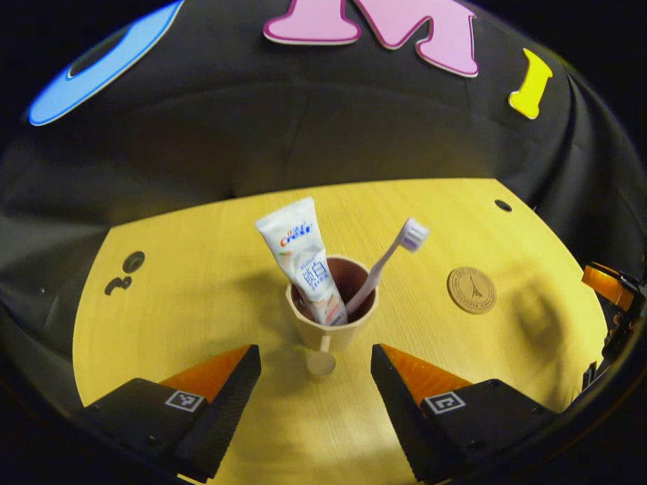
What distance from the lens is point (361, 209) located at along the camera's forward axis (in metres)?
0.409

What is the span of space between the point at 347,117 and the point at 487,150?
40.0cm

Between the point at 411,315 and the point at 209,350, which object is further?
the point at 411,315

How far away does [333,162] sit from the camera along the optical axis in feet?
1.232

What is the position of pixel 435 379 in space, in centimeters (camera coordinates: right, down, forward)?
(5.9, 7.9, 8.5)

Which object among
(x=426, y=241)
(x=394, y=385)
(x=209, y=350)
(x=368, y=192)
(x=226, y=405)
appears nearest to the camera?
(x=226, y=405)

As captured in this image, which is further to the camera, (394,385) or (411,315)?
(411,315)

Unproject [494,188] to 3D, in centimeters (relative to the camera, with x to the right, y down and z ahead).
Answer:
(52.8, -19.5, 53.4)

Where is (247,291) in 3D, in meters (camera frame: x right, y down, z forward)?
(-0.099, 0.072, 0.276)

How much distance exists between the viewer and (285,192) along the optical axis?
434mm

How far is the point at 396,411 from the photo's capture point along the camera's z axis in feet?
0.253

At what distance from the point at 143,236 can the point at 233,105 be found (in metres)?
0.324

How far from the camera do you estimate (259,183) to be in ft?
1.223

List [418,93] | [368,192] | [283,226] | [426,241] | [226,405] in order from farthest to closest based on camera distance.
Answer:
[368,192], [426,241], [418,93], [283,226], [226,405]

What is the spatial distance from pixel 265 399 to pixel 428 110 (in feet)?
1.682

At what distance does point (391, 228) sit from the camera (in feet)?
1.232

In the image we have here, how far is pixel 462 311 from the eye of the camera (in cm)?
25.9

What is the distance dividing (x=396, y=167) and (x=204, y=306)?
44.5 centimetres

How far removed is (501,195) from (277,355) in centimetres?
73.3

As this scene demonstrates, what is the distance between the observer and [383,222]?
15.20 inches

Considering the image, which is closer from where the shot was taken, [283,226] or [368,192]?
[283,226]

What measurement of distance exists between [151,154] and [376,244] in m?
0.382

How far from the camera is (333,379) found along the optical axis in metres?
0.199
